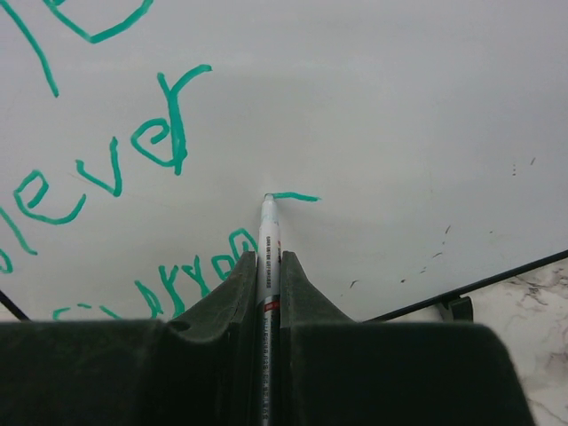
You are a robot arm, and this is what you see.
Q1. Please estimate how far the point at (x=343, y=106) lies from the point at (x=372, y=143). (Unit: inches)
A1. 1.0 inches.

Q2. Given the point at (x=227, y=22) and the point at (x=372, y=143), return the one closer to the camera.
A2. The point at (x=227, y=22).

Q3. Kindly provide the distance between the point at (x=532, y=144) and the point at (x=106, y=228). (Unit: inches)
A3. 9.3 inches.

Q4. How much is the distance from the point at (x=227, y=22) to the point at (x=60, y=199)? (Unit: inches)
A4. 4.9 inches.

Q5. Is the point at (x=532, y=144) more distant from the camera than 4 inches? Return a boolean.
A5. True

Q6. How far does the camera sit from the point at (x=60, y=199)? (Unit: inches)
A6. 7.3 inches.

